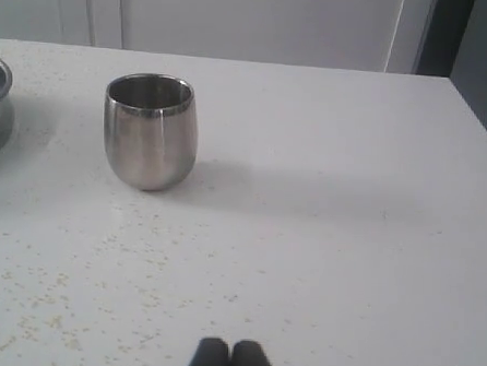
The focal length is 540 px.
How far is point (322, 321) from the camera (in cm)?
34.9
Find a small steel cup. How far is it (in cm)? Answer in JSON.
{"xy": [150, 126], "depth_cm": 40.8}
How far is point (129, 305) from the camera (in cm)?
35.0
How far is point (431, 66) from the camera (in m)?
1.029
